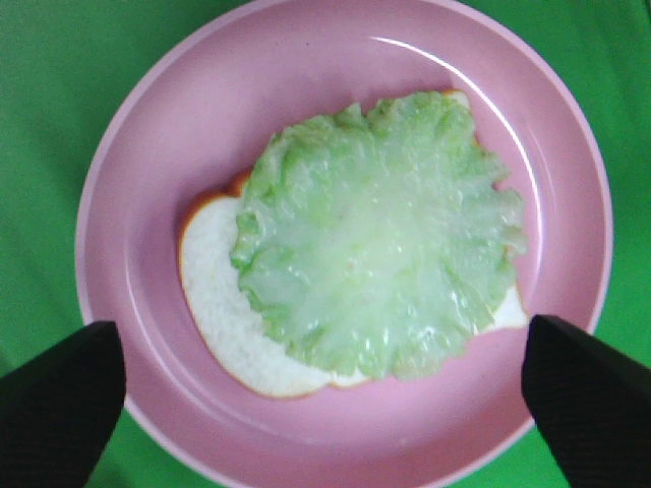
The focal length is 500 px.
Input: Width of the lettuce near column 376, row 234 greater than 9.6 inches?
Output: no
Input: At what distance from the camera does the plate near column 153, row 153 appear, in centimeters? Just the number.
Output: 18.9
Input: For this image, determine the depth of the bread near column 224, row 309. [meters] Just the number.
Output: 0.194
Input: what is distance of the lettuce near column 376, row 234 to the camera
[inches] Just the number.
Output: 7.7
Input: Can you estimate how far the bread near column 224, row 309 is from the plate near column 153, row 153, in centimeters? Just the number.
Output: 6.5
